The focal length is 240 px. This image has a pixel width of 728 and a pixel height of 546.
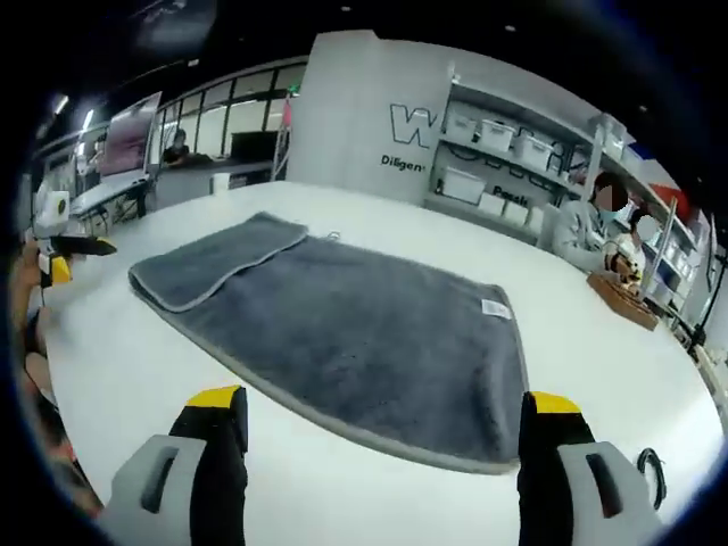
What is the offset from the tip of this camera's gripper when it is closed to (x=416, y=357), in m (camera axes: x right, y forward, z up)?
(0.030, 0.110, -0.021)

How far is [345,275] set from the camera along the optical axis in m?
0.355

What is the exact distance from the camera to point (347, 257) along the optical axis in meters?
0.411

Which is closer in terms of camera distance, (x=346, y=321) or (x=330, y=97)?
(x=346, y=321)

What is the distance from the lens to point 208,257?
1.055 ft

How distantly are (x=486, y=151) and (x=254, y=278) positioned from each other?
205.1 cm

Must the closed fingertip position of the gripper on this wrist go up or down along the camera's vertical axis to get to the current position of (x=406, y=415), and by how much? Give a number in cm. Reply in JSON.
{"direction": "down", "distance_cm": 5.3}

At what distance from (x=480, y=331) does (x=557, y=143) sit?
2.969 meters

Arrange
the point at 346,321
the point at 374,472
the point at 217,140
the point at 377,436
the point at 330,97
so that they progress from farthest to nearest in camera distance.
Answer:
the point at 217,140 > the point at 330,97 > the point at 346,321 > the point at 377,436 > the point at 374,472

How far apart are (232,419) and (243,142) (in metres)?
4.073

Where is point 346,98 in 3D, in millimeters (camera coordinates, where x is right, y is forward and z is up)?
(-346, 2130, 2109)

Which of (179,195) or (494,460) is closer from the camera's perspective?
(494,460)

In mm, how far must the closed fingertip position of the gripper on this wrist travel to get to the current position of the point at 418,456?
78

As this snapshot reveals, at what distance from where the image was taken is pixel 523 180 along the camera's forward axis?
214.6cm

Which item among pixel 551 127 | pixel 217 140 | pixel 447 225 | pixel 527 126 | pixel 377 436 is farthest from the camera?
pixel 217 140

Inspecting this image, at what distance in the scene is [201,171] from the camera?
63.25 inches

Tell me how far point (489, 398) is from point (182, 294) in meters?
0.374

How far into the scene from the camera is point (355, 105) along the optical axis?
2172 millimetres

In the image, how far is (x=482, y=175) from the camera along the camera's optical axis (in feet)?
7.450

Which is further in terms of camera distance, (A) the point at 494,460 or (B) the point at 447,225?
(B) the point at 447,225

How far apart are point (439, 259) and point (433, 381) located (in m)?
0.332

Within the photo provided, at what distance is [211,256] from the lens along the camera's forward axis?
0.325 m

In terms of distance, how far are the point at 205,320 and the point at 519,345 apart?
39.0 cm

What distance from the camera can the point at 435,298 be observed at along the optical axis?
0.345 meters

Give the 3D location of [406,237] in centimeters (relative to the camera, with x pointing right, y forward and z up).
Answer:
(7.5, 59.0, 11.5)

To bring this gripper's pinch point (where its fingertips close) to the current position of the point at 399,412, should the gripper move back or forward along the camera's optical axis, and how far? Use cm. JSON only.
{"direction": "forward", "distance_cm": 5.0}

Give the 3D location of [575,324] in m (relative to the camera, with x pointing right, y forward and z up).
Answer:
(0.417, 0.374, -0.087)
